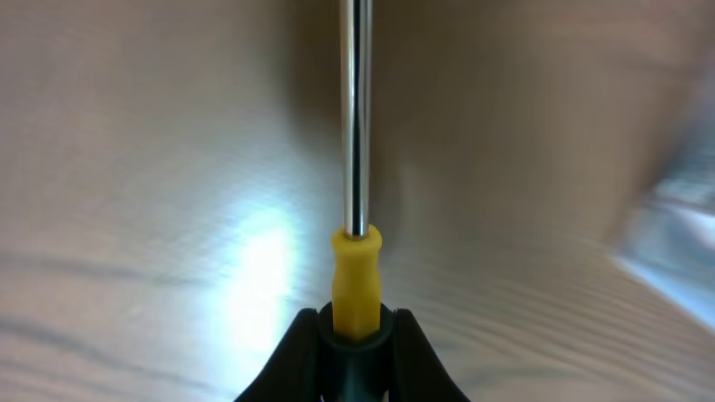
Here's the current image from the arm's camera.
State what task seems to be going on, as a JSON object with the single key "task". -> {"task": "holding a tool with a metal shaft above a wood-grain surface"}
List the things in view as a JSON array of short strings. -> ["tool with a metal shaft and yellow collar", "black gripper", "wood-grain surface", "blurry clear or whitish item at the right edge"]
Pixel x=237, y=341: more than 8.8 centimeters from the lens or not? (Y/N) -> Y
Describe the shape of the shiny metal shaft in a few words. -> Long, thin and straight, like a rod
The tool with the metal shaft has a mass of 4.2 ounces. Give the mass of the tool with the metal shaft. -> The tool with the metal shaft has a mass of 4.2 ounces.
